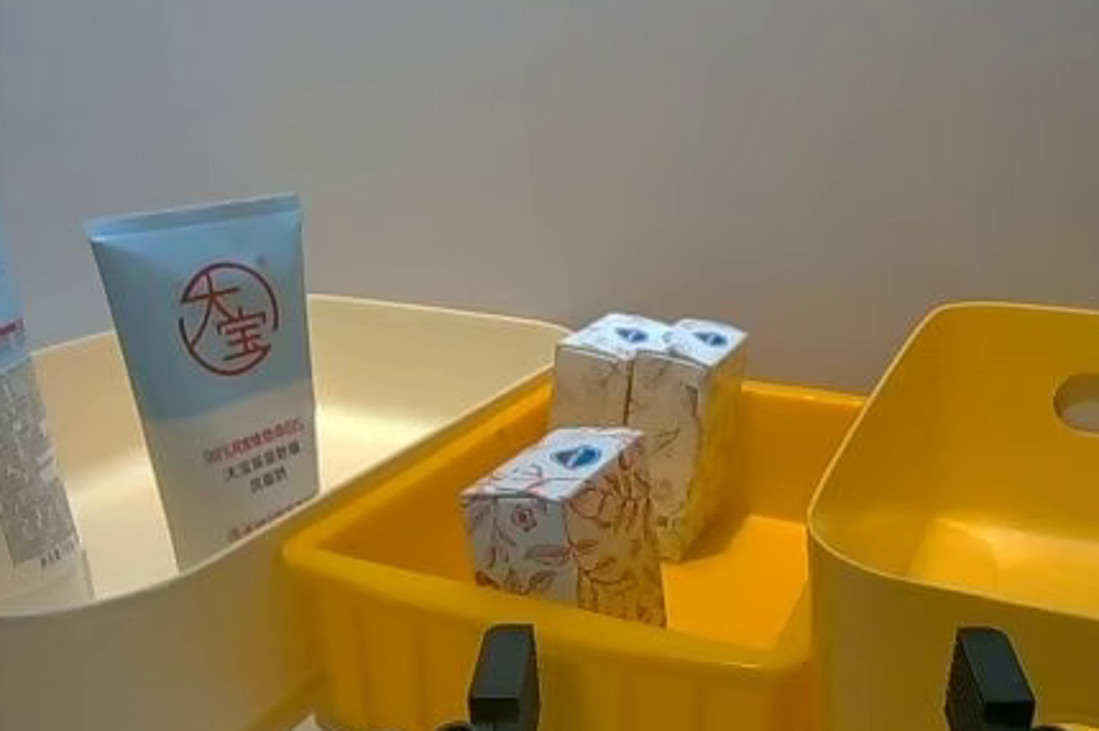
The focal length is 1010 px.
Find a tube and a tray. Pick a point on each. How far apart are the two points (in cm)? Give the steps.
Tube: at (205, 279), depth ≈ 32.7 cm
Tray: at (676, 727), depth ≈ 29.9 cm
Gap across the image ≈ 20.7 cm
Depth gap = 32.7 − 29.9 = 2.8 cm
Total distance = √(gap across the image² + depth gap²) = √(20.7² + 2.8²) = 20.9 cm
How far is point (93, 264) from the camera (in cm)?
69.1
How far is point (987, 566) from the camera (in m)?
0.486
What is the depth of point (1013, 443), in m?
0.499
